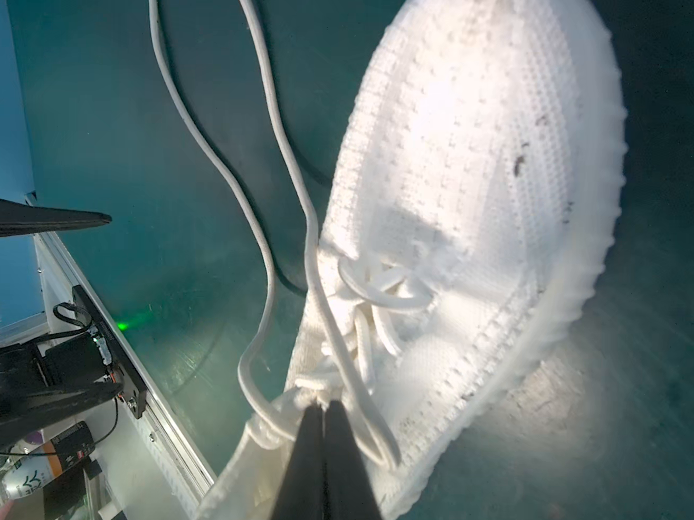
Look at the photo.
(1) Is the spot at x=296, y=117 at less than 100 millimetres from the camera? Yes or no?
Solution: No
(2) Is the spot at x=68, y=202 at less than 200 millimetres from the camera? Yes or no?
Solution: No
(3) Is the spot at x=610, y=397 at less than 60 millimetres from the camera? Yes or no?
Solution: No
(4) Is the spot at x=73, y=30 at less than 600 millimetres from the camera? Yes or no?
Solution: Yes
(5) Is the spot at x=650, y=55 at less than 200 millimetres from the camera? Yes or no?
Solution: Yes
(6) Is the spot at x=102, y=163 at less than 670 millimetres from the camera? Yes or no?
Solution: Yes
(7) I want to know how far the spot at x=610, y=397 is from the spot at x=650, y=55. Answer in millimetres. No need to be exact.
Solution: 102
